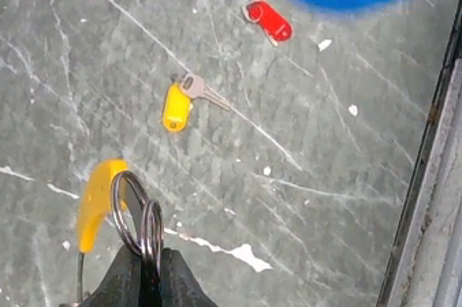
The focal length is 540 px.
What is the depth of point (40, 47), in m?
0.507
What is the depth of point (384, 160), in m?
0.511
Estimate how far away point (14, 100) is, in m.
0.496
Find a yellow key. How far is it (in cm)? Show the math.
Position in the image: (177, 109)
Endpoints: (173, 132), (181, 89)
Apparent size = sqrt((181 - 173)^2 + (132 - 89)^2) = 44 px
Actual size: about 4.2 cm
Distance from the camera = focal length * actual size / apparent size = 540 * 4.2 / 44 = 51.5 cm
